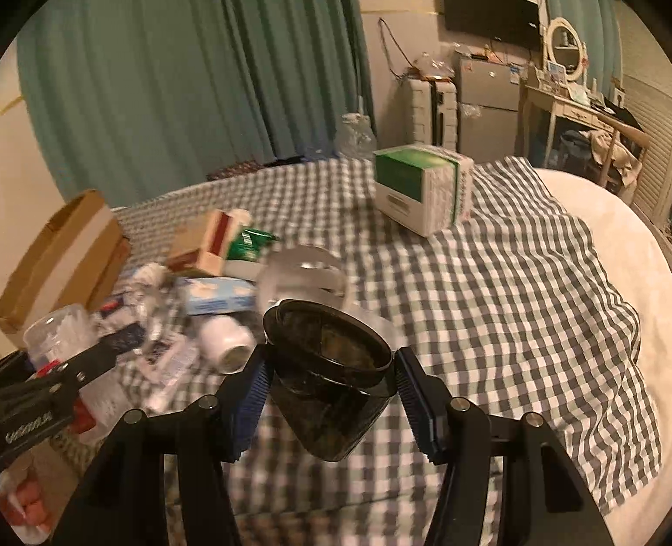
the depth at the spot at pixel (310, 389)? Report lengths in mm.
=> 98 millimeters
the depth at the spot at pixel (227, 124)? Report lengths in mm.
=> 1577 millimeters
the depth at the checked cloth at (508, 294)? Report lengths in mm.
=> 221 millimeters
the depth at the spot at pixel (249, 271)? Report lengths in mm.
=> 268 millimeters
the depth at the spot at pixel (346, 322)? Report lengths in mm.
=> 136 millimeters
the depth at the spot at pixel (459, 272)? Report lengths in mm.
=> 244 millimeters
